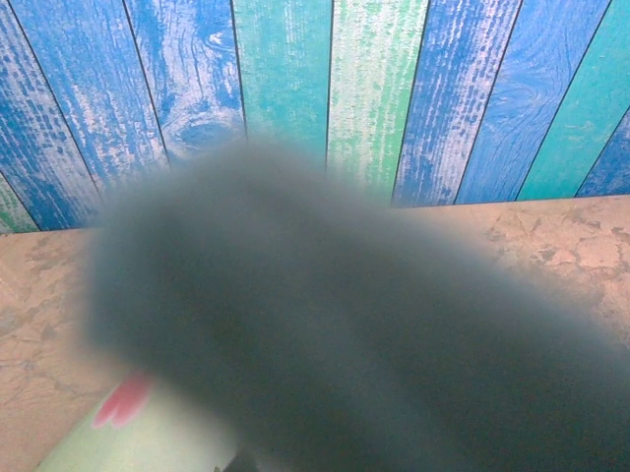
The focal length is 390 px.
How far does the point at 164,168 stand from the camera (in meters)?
0.466

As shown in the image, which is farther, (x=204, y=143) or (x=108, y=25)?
(x=204, y=143)

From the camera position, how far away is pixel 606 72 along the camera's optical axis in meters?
0.440

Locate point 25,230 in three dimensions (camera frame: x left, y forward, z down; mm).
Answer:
(386, 502, -8)

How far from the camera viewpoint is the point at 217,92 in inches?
16.15

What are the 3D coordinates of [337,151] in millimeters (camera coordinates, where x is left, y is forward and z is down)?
(-25, 478, -105)

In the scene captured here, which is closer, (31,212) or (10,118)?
(10,118)

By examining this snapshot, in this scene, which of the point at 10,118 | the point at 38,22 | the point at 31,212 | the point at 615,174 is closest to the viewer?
the point at 38,22

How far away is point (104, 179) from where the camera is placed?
46.5 cm

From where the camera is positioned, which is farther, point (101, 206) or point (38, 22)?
point (101, 206)

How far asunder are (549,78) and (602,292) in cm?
25.4

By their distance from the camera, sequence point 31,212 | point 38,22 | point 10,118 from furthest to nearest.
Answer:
point 31,212
point 10,118
point 38,22

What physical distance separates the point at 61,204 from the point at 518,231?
23.15 inches

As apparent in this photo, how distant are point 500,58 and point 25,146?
21.06 inches

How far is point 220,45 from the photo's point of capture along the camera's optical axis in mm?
378

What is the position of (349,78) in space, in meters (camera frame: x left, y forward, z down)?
(-0.036, 0.416, -0.172)

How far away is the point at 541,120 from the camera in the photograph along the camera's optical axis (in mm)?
476

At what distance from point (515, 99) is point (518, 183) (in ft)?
0.442

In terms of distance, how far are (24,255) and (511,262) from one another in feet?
1.926

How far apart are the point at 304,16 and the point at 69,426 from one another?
16.86 inches

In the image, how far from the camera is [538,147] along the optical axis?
19.78 inches

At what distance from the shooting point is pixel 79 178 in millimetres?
460

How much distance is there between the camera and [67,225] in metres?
0.506
